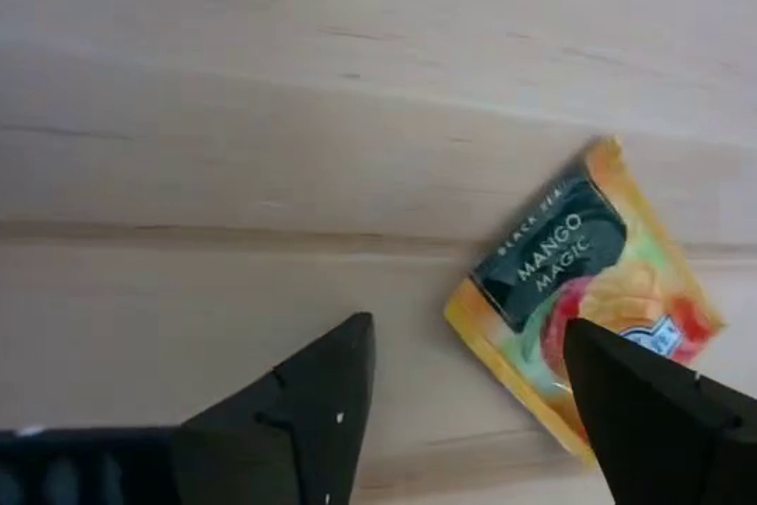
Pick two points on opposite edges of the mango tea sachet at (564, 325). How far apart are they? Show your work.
Real span ~ 6.1 cm
Edges: (504, 385), (663, 227)
Apparent span = sqrt((663 - 504)**2 + (385 - 227)**2) = 224 px
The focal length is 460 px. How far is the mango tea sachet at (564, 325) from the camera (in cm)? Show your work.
Distance from the camera = focal length * real span / apparent span = 460 * 6.1 / 224 = 12.5 cm
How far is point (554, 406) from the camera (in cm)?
12.2
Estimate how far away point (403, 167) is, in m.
0.10
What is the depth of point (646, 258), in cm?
12.2
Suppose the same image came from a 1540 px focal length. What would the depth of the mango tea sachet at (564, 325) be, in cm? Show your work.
Distance from the camera = focal length * real span / apparent span = 1540 * 6.1 / 224 = 41.9 cm
